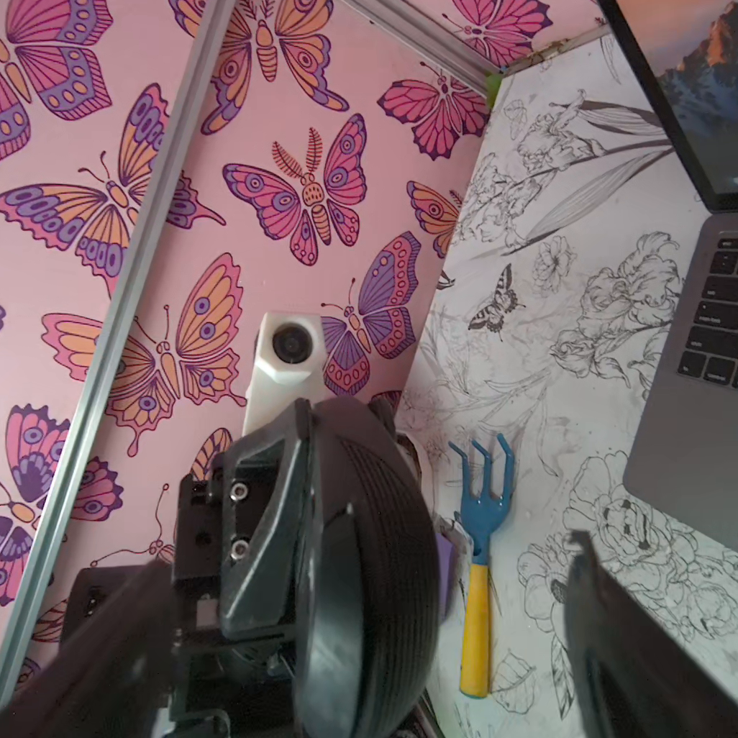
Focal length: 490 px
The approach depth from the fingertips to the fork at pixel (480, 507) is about 303 mm.
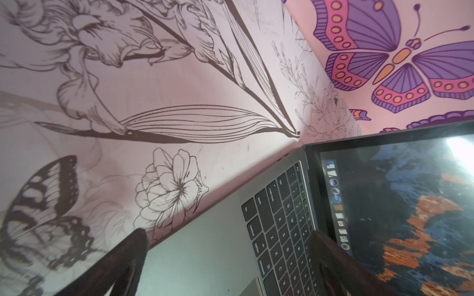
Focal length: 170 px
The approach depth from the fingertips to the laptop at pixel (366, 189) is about 89 mm.
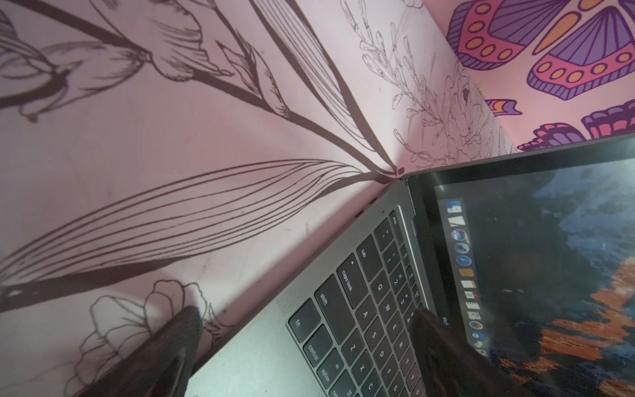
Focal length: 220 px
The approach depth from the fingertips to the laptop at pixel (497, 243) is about 58 mm.
